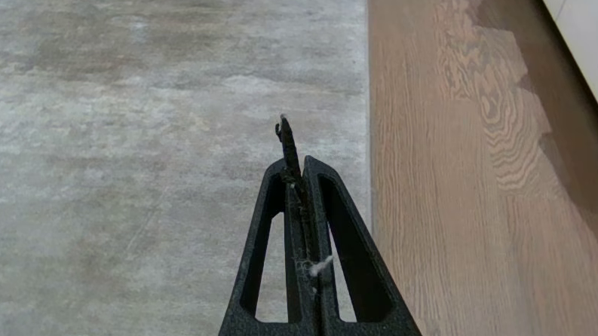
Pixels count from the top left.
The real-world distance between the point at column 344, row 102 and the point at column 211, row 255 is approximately 54.8 cm.
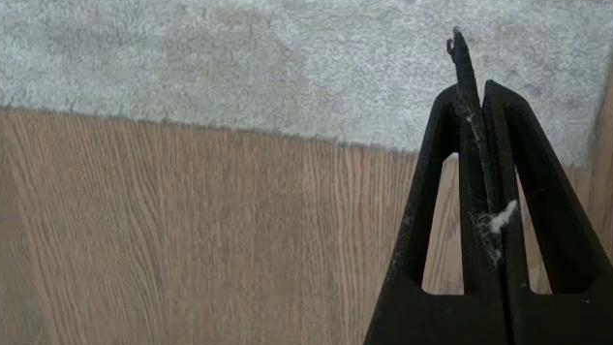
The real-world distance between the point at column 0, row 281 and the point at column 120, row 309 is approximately 11.5 cm.
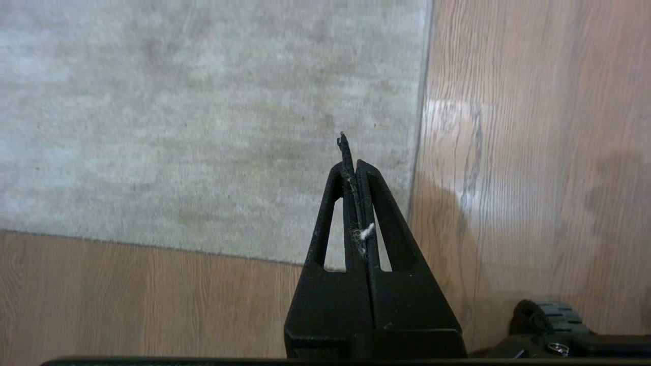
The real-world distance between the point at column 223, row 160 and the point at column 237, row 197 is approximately 7.6 cm.
